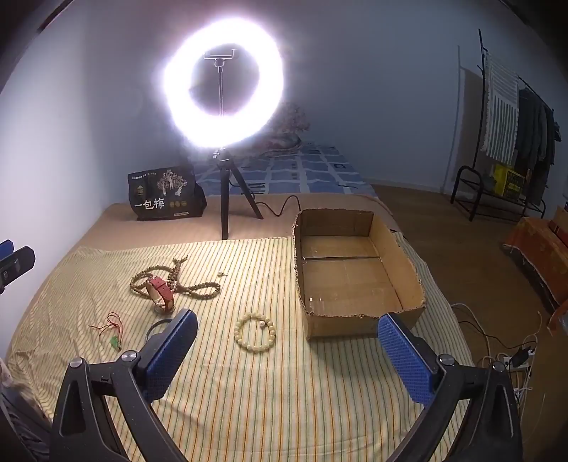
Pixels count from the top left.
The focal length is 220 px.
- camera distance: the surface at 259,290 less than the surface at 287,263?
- yes
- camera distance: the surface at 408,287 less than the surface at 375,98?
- yes
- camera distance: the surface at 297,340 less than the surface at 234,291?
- yes
